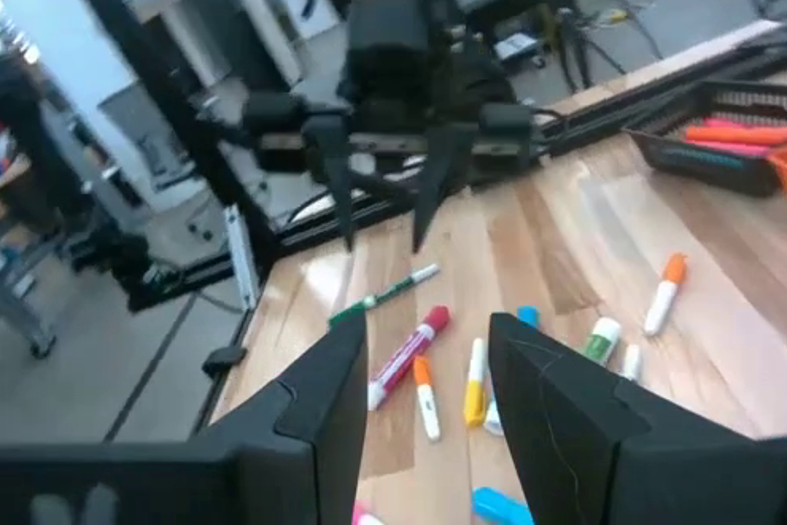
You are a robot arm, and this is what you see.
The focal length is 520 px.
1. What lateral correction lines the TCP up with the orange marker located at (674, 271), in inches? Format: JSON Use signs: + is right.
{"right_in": 9}
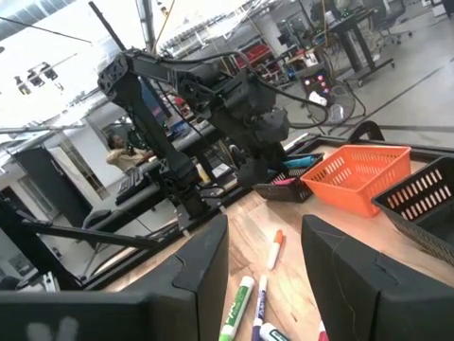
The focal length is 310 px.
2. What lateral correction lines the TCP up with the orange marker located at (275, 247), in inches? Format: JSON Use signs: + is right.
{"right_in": 2}
